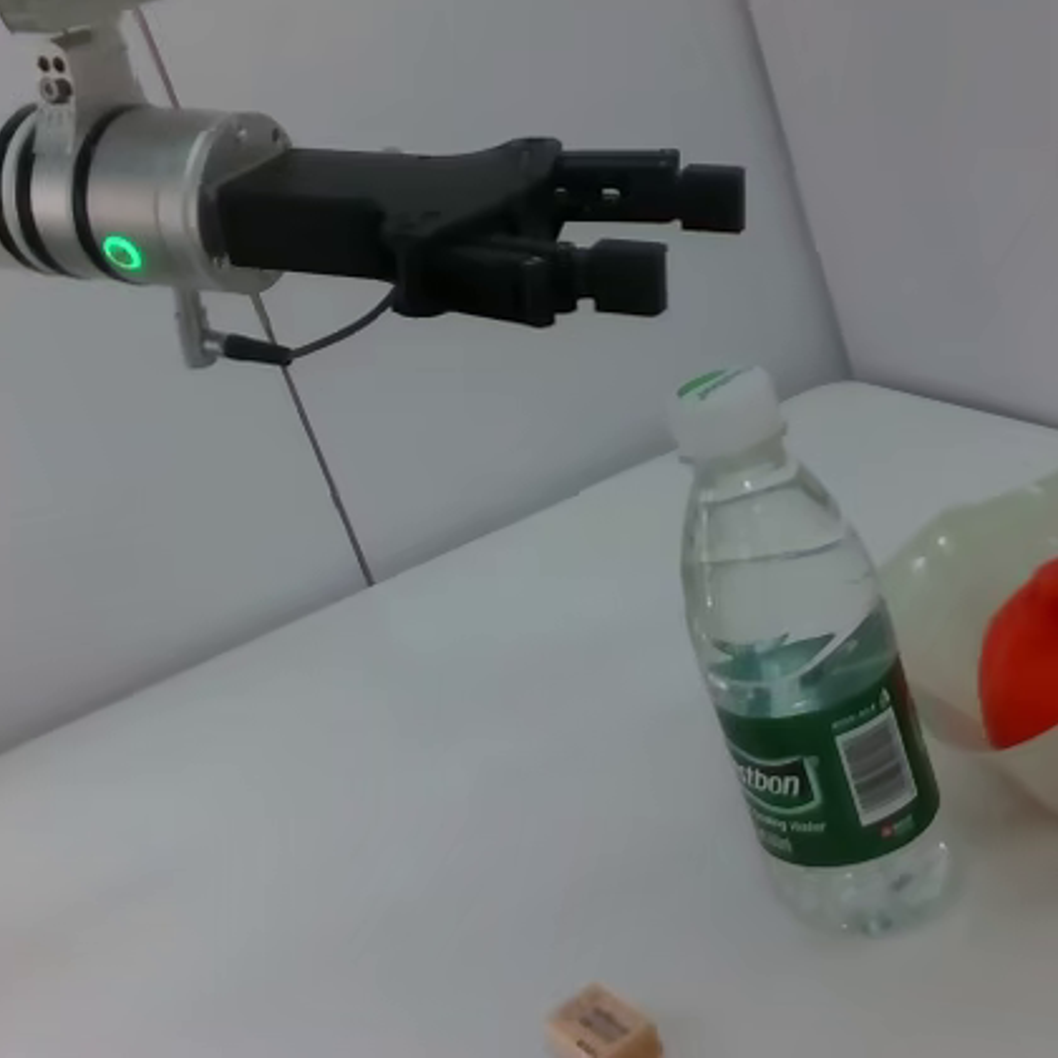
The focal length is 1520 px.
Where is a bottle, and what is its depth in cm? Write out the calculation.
Position in the image: (814, 706)
Opposite edges: (710, 372), (884, 928)
Apparent size = sqrt((884 - 710)^2 + (928 - 372)^2) = 583 px
True size: about 18.0 cm
Depth = focal length * true size / apparent size = 1520 * 18.0 / 583 = 46.9 cm
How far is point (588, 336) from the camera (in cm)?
95.3
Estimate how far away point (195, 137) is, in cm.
44.9
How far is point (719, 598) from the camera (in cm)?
45.6
